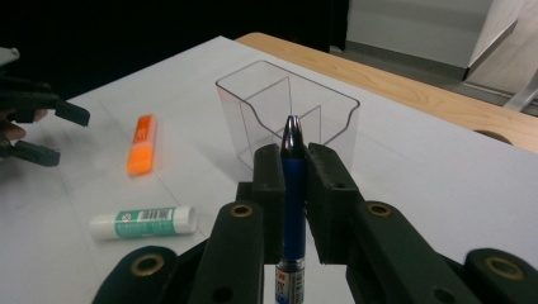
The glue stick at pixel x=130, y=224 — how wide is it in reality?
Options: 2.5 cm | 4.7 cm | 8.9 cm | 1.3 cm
2.5 cm
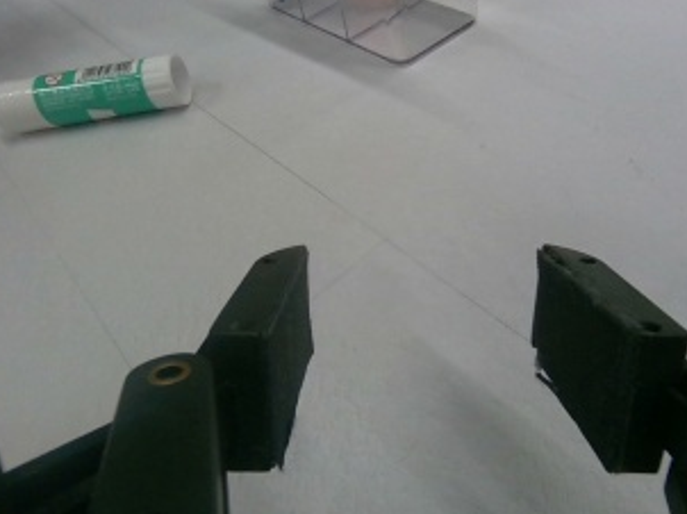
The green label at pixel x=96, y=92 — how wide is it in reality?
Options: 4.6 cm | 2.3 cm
2.3 cm
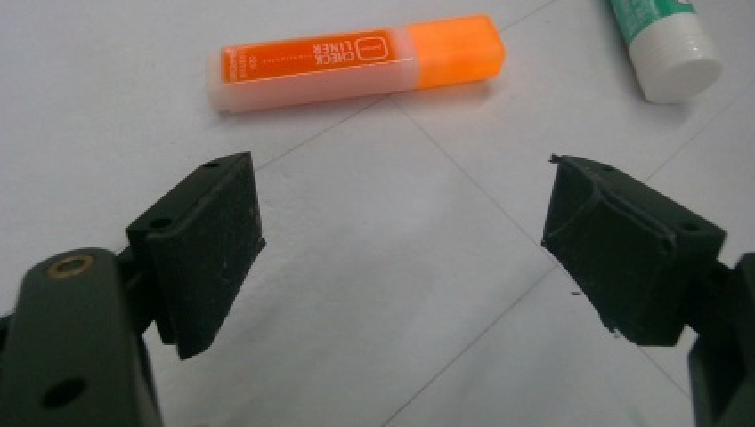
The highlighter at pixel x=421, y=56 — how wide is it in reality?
2.4 cm
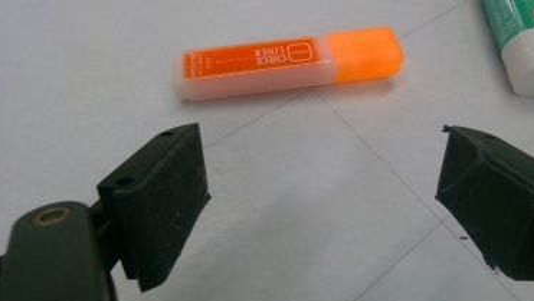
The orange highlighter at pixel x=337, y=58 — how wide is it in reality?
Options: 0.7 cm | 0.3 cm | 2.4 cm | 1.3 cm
2.4 cm
